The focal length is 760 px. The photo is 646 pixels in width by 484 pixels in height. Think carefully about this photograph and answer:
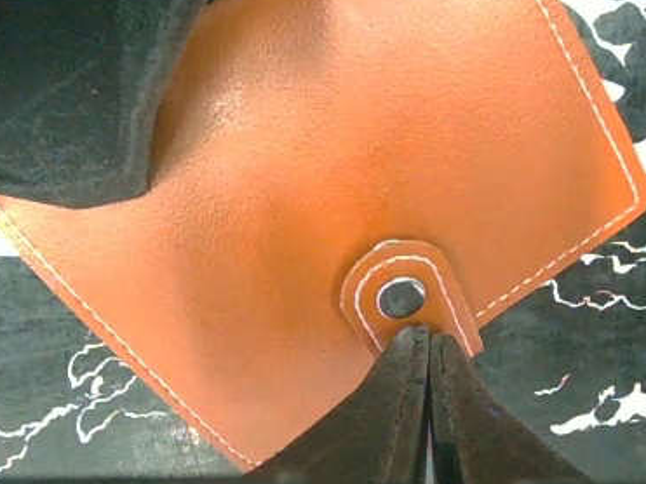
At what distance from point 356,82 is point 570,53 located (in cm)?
4.0

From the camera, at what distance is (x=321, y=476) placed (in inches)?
3.08

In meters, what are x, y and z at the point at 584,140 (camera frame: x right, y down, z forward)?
(0.050, -0.020, 0.138)

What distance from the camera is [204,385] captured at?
0.15 metres

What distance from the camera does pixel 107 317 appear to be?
14.6 centimetres

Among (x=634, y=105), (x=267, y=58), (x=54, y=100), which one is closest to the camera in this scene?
(x=54, y=100)

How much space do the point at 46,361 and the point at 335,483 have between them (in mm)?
104

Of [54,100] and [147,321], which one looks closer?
[54,100]

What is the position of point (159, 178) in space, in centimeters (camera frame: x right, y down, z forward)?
(-2.8, -1.1, 13.9)

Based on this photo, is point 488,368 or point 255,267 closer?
point 255,267

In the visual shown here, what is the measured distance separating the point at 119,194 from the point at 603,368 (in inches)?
4.55

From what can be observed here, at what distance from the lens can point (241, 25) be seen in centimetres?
13.2

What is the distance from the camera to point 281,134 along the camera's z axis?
137 mm

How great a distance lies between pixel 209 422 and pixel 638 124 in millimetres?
110

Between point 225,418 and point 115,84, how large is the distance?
0.254 feet

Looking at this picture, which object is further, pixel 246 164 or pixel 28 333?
pixel 28 333

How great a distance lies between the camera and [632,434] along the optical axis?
180 mm

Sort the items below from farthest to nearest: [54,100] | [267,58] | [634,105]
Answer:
1. [634,105]
2. [267,58]
3. [54,100]

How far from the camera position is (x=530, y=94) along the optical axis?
0.14 metres

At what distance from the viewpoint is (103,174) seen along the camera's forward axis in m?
0.12

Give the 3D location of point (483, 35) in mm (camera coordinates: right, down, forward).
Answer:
(29, -37, 132)

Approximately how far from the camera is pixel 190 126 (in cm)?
13.6
